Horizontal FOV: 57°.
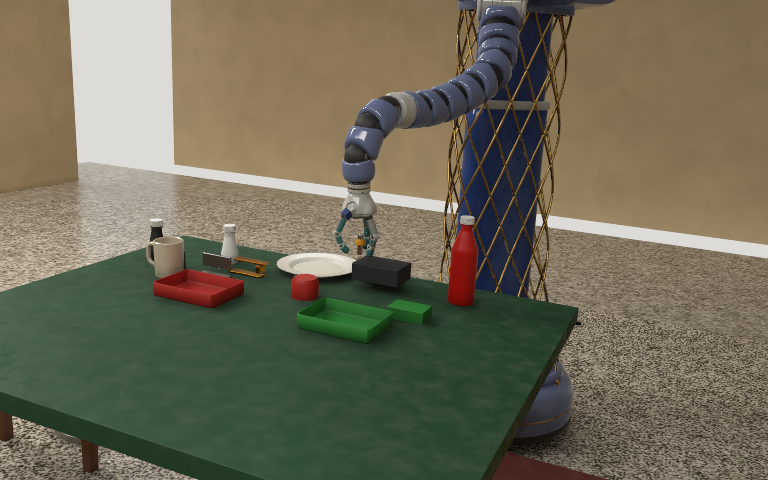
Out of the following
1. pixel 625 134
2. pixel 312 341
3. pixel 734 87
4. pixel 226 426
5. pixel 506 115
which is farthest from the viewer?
pixel 625 134

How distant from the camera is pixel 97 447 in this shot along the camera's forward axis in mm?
2286

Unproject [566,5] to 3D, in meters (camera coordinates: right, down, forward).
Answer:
(0.616, -0.791, 2.390)

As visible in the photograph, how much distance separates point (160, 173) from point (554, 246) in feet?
14.358

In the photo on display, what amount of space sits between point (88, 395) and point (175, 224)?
4444 millimetres

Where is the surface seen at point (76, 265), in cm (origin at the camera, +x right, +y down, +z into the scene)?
(-189.6, 15.7, 436.8)

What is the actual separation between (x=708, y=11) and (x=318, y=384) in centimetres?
557.8

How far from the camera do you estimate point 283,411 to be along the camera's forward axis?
119.1cm

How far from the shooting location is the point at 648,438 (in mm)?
2680

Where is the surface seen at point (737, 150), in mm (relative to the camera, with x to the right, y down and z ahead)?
(2899, -734, 5809)

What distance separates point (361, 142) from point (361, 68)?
17.995 ft

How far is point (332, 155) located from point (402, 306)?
19.189ft

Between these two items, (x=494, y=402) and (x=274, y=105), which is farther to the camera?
(x=274, y=105)

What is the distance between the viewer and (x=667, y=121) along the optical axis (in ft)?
19.621

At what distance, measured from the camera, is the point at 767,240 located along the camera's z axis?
19.215 feet

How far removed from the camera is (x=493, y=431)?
116.3 centimetres

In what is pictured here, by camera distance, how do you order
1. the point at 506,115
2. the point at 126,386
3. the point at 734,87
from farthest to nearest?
the point at 734,87 → the point at 506,115 → the point at 126,386

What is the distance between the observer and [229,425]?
1.138 meters

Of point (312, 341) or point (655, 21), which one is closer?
point (312, 341)

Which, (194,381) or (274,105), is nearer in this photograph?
(194,381)

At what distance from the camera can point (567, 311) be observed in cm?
175.1

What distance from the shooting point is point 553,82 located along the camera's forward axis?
2555 millimetres

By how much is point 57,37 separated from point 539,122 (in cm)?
551.8
